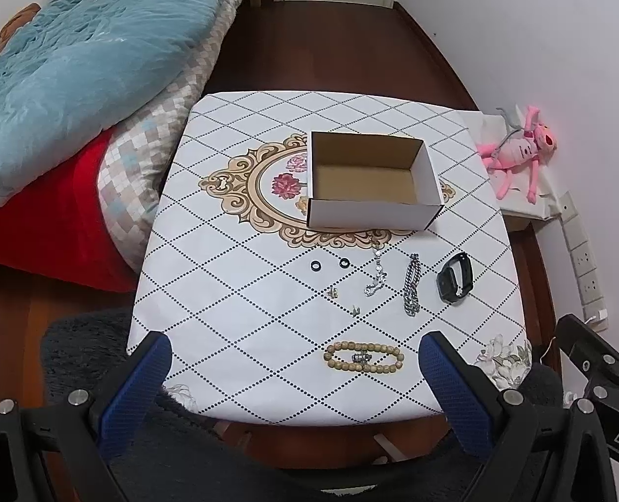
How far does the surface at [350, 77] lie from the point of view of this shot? 1.257 metres.
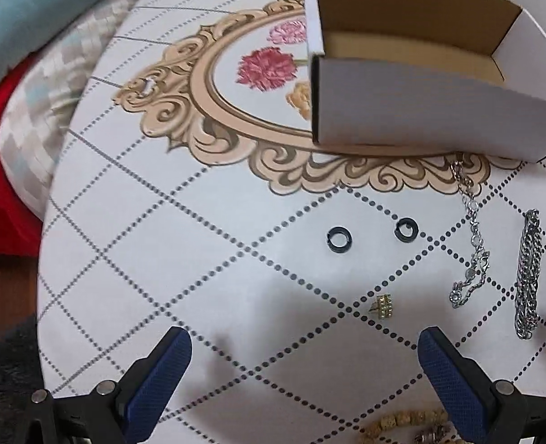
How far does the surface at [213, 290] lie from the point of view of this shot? 0.146 metres.
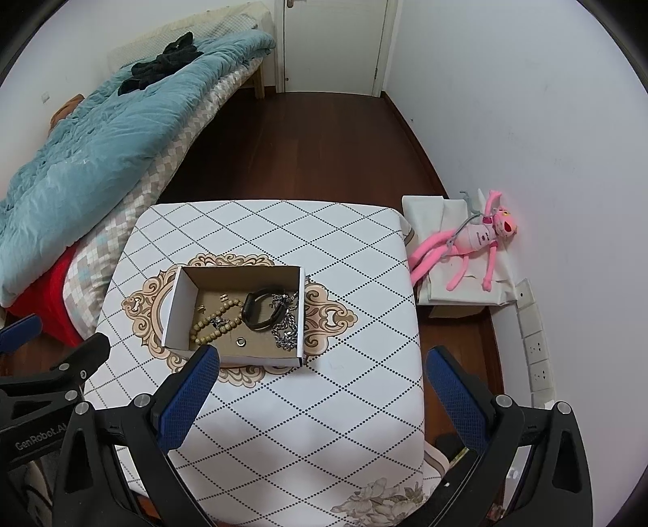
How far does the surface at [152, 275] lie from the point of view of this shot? 0.378 metres.
